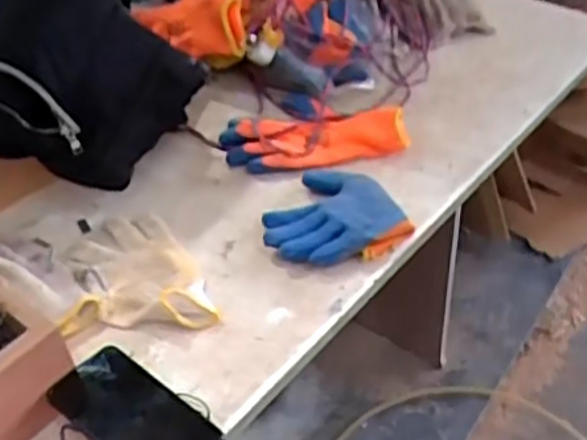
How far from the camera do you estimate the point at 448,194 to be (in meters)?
0.940

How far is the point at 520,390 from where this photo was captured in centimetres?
161.7

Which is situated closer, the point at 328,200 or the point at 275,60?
the point at 328,200

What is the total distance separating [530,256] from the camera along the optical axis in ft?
6.366

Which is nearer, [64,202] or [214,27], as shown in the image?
[64,202]

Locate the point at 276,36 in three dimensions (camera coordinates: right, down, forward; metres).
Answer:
(-0.022, -0.250, 1.038)

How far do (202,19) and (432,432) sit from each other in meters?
0.952

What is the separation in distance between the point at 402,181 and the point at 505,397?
2.772 ft

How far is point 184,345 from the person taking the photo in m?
0.769

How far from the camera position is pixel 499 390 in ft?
5.314

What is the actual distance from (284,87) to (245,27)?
101mm

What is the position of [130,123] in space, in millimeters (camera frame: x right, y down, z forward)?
(-182, -108, 860)

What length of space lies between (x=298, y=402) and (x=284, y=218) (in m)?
0.817

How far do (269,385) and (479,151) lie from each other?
1.458 ft

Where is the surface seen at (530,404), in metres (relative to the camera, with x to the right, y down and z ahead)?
(0.503, 0.392, 1.588)

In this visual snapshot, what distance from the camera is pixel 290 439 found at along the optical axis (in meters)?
1.549

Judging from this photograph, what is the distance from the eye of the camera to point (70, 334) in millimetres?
776

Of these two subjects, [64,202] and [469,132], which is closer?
[64,202]

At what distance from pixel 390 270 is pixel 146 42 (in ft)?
1.262

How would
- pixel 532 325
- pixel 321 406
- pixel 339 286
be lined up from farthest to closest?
pixel 532 325
pixel 321 406
pixel 339 286

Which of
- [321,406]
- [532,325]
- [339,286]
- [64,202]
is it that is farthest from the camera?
[532,325]

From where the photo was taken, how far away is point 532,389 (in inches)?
63.75

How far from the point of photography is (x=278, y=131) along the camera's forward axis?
98.4 cm
